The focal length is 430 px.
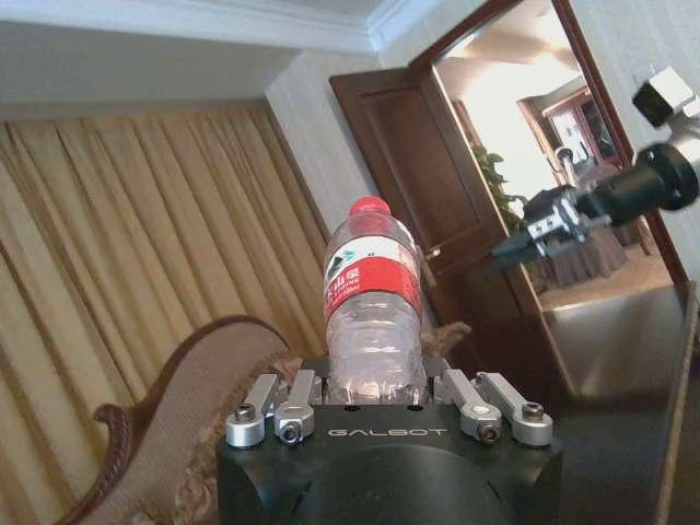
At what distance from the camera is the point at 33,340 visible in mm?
1827

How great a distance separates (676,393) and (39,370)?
2175mm

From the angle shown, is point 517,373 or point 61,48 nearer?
point 517,373

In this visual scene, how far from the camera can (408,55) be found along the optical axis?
2788 mm

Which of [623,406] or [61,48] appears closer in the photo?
[623,406]

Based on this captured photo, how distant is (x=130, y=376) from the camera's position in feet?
6.81

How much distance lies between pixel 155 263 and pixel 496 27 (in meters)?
2.33

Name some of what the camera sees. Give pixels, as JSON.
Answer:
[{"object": "bottle", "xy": [374, 301]}, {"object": "red cap", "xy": [370, 206]}]

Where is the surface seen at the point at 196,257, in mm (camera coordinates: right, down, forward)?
(-905, -62, 2500)

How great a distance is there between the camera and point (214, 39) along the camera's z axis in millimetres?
1960

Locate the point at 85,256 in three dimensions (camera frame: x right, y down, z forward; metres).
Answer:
(-1.310, -0.058, 2.104)

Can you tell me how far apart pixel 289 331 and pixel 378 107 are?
1.47 m

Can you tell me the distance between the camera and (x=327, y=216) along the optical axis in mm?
2657

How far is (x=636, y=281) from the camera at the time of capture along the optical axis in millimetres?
2366

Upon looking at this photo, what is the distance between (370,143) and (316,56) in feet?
2.06

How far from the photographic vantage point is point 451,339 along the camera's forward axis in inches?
57.37

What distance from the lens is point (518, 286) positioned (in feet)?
9.15
